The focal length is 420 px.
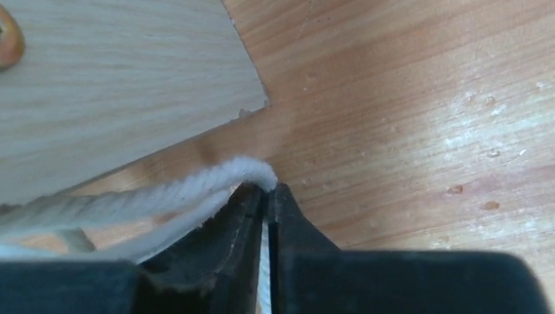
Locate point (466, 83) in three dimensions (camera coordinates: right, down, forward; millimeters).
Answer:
(59, -23, 127)

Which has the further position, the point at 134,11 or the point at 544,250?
the point at 544,250

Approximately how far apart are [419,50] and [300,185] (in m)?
0.061

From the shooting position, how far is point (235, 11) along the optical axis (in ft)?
0.467

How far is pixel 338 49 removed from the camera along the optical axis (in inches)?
5.34

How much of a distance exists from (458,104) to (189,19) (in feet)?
0.280

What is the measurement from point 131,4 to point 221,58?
1.45 inches

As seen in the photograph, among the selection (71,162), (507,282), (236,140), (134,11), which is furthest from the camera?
(236,140)

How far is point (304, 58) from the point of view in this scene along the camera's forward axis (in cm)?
13.9

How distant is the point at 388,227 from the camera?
145 millimetres

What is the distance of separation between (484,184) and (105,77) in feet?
0.380

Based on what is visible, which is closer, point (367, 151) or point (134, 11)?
point (134, 11)

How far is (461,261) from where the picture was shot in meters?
0.034

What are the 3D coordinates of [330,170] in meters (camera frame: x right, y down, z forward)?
(0.018, 0.004, 0.146)

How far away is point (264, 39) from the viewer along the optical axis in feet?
0.465

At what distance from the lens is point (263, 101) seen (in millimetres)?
139

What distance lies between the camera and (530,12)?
0.387 ft

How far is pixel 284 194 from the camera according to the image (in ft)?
0.424

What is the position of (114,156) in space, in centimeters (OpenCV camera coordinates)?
(-2.6, 0.0, 6.7)

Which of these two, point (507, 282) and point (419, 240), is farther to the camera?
point (419, 240)

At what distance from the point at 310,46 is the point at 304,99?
0.059 ft

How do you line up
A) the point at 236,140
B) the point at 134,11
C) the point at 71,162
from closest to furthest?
1. the point at 71,162
2. the point at 134,11
3. the point at 236,140

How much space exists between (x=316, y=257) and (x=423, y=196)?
0.375ft
